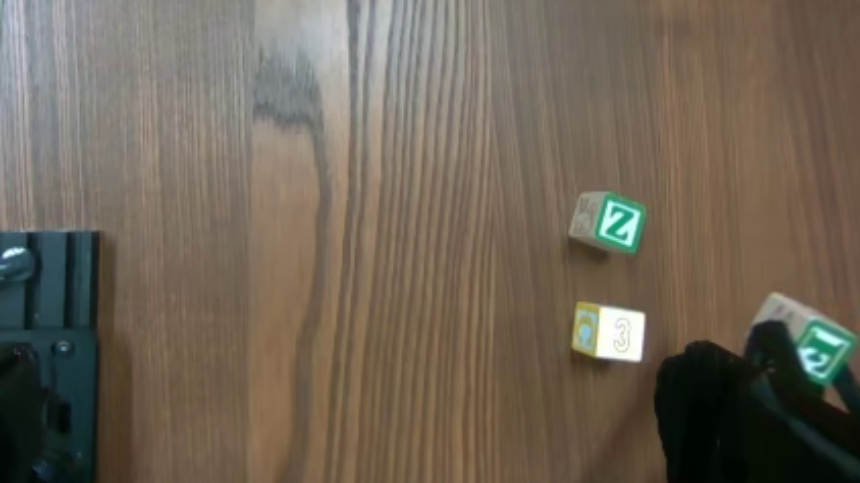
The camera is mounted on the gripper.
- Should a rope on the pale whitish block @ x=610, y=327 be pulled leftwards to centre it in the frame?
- Yes.
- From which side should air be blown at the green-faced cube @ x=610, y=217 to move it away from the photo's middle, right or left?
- Left.
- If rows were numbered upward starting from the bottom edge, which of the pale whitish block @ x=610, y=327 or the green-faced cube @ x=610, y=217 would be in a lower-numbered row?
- The pale whitish block.
